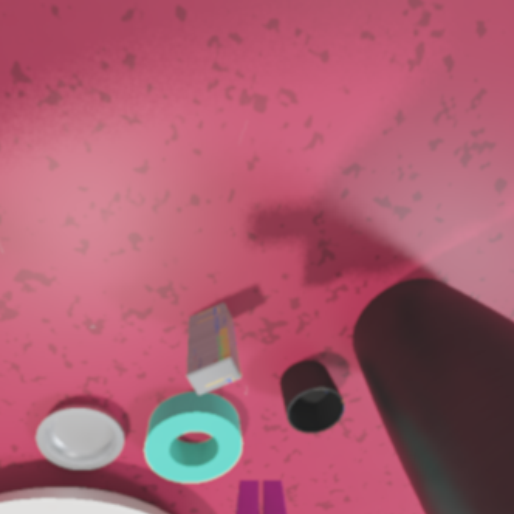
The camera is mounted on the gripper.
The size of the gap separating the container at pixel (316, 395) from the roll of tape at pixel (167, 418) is 3.3 centimeters.
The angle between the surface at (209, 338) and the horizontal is 90 deg.
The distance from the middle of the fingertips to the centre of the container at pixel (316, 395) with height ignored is 7.4 centimeters.
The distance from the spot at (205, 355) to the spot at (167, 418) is 7.3 centimeters.
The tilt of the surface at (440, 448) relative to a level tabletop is 88 deg.
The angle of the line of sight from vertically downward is 24 deg.
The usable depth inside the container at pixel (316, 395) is 2.3 centimeters.
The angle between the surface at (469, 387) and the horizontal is 87 deg.
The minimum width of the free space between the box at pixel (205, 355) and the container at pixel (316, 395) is 5.1 centimeters.
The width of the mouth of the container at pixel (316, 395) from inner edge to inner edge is 3.4 centimeters.
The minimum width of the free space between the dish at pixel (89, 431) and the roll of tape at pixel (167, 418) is 1.4 centimeters.
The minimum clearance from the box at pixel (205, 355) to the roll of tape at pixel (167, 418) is 4.4 centimeters.
